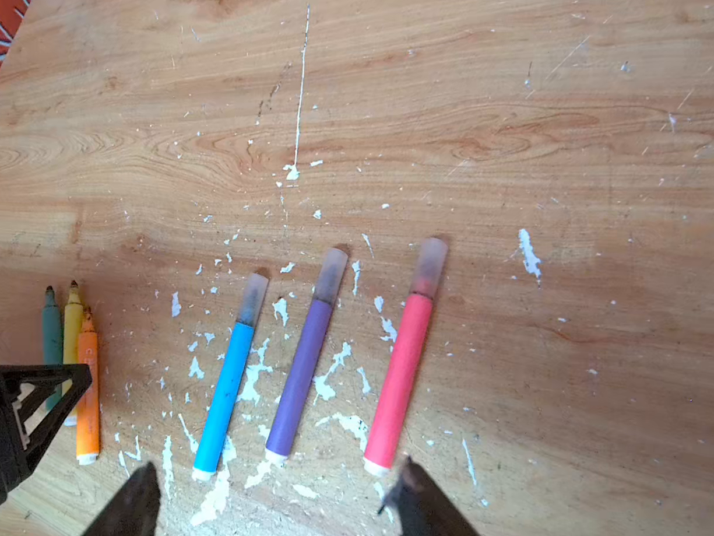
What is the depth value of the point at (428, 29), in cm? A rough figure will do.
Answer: 32 cm
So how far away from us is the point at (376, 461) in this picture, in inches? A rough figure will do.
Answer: 9 in
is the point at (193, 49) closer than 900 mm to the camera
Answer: yep
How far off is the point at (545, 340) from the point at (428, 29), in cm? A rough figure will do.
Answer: 23 cm
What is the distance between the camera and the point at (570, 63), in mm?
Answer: 287 mm
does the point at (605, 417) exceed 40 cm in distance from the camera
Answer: nope
